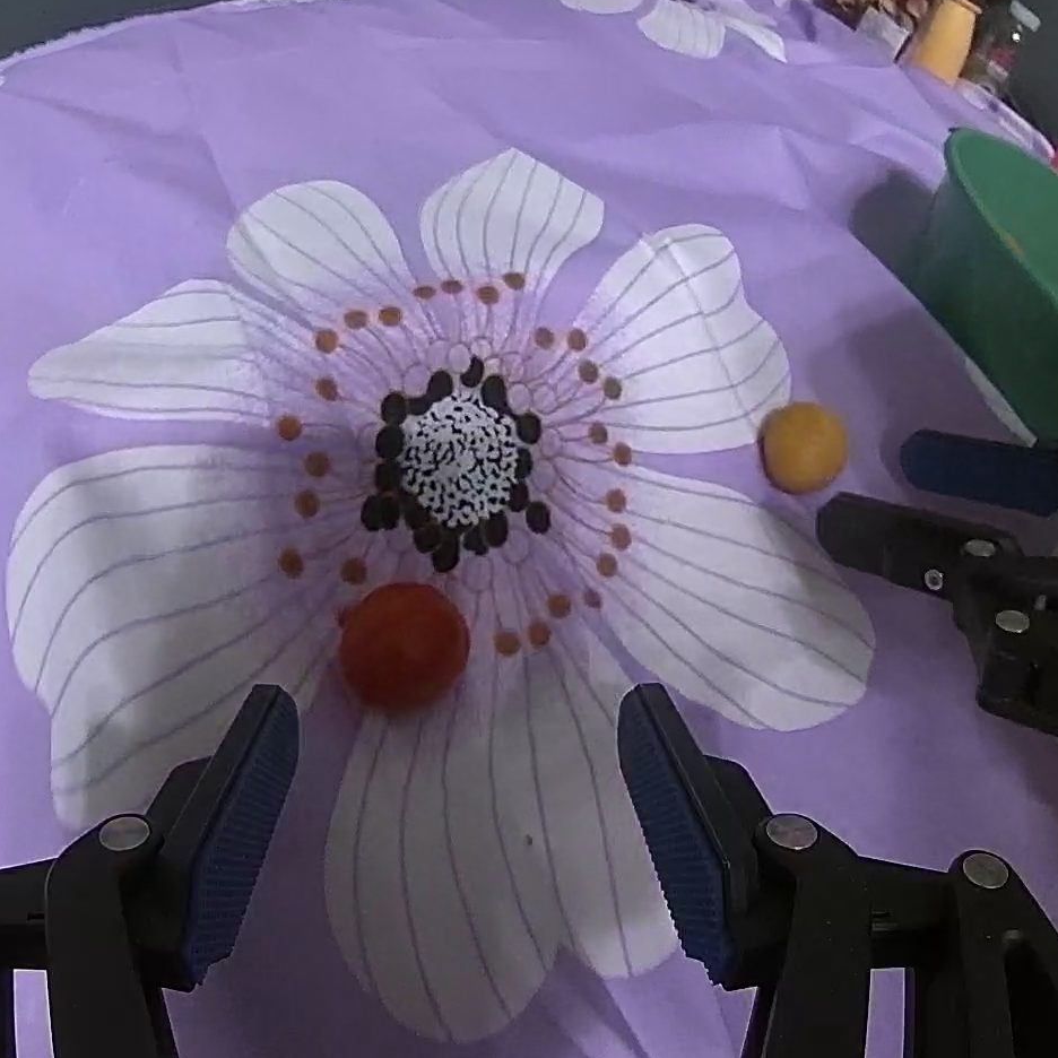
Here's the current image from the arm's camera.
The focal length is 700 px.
**Question:** If the wrist turned the camera away from the orange fruit at 805,444, would it be turning right or left?
**Answer:** left

**Question:** Which way, right or left, is the correct direction to pan the camera to centre the purple flowered cloth at 129,116?
**Answer:** left

**Question:** Turn the image a quarter turn counterclockwise. Which of the orange fruit at 805,444 or the red fruit at 401,643 would then be further right?
**Answer:** the red fruit

**Question:** Hit the purple flowered cloth at 129,116 from its right side, as seen in the image: would it move toward the picture's middle?
**Answer:** no

**Question:** From the camera's perspective, is 'to the right of the red fruit at 401,643' a wrong description of where the orange fruit at 805,444 is?
**Answer:** no

